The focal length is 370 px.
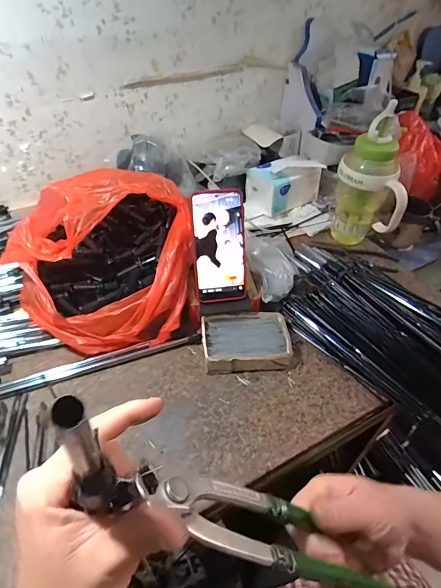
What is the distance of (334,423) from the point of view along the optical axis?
504 mm

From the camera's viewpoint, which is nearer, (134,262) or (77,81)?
(134,262)

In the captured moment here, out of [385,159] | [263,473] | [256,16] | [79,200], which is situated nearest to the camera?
[263,473]

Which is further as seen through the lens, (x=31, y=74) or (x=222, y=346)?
(x=31, y=74)

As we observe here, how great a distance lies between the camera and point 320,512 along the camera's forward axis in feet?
0.782

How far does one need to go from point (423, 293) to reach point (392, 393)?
0.277 m

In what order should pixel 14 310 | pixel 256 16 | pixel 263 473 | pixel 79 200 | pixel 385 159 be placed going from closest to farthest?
pixel 263 473 < pixel 79 200 < pixel 14 310 < pixel 385 159 < pixel 256 16

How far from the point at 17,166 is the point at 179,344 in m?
0.486

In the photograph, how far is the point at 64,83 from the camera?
2.174 feet

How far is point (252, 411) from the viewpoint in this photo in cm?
50.9

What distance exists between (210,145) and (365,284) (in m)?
0.509

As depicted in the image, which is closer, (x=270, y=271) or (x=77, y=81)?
(x=270, y=271)

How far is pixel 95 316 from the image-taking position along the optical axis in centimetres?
52.6

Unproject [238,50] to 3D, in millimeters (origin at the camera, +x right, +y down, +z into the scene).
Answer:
(39, -520, 789)

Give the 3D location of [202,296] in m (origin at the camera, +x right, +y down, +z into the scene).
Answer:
(-0.028, 0.004, 0.566)

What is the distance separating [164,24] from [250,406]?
0.693 metres

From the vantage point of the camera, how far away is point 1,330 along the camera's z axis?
570 mm

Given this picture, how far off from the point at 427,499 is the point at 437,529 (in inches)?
0.88

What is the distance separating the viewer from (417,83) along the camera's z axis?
104.6 cm

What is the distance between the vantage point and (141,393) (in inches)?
20.53

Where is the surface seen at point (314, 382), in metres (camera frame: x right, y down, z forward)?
(0.140, 0.131, 0.549)

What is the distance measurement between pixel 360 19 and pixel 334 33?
6.1 centimetres

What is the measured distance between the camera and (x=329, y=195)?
0.870m
